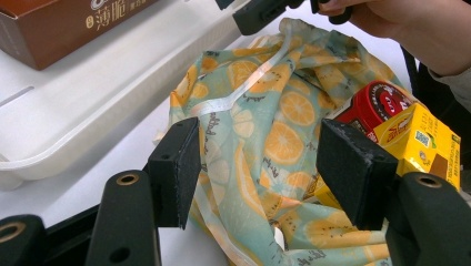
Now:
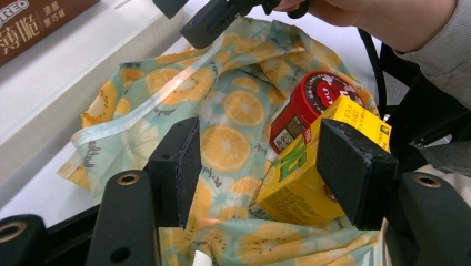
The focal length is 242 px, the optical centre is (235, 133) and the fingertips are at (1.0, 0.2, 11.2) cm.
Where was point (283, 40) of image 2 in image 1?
[338, 50]
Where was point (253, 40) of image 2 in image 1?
[314, 46]
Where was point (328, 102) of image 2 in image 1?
[390, 110]
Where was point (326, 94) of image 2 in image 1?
[388, 103]
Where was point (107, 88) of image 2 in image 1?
[191, 71]
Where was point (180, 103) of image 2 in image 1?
[268, 92]
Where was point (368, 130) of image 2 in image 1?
[442, 137]
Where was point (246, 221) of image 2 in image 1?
[320, 206]
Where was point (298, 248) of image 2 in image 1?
[368, 237]
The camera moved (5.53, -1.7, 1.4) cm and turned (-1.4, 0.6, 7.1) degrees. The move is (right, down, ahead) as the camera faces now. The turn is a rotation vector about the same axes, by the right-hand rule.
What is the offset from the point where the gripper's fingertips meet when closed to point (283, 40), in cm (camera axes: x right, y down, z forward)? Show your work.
Same point in image 1: (338, 50)
Lens distortion: small
Without the rotation = (338, 50) rotated by (1.4, -0.6, -7.1) degrees = (325, 32)
Disparity in x = 325 - 283 = 42 px
Pixels from centre = 325 - 235 = 90 px
Depth = (focal length × move right - pixels from centre × move ahead) / disparity = (242 × 5.53 - 90 × 1.4) / 42 = (1338.26 - 126) / 42 = 1212.26 / 42 = 28.9 cm
Right of the camera = (x - centre x) × depth / focal length = (283 - 235) × 28.9 / 242 = 5.7 cm
Down from the camera = (y - centre y) × depth / focal length = (40 - 133) × 28.9 / 242 = -11.1 cm
From the fingertips = (right, down, depth) - fingertips = (5.7, -11.1, 28.9) - (1.0, 0.2, 11.2) = (4.7, -11.3, 17.7) cm
Would the fingertips close on that exact spot? no
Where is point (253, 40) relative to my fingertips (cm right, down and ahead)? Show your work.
Same point in image 1: (314, 46)
Lens distortion: small
Without the rotation = (314, 46) rotated by (1.4, -0.6, -7.1) degrees = (300, 31)
Disparity in x = 300 - 253 = 47 px
Pixels from centre = 300 - 235 = 65 px
Depth = (focal length × move right - pixels from centre × move ahead) / disparity = (242 × 5.53 - 65 × 1.4) / 47 = (1338.26 - 91) / 47 = 1247.26 / 47 = 26.5 cm
Right of the camera = (x - centre x) × depth / focal length = (253 - 235) × 26.5 / 242 = 2.0 cm
Down from the camera = (y - centre y) × depth / focal length = (40 - 133) × 26.5 / 242 = -10.2 cm
From the fingertips = (right, down, depth) - fingertips = (2.0, -10.2, 26.5) - (1.0, 0.2, 11.2) = (1.0, -10.4, 15.3) cm
Would the fingertips close on that exact spot? no
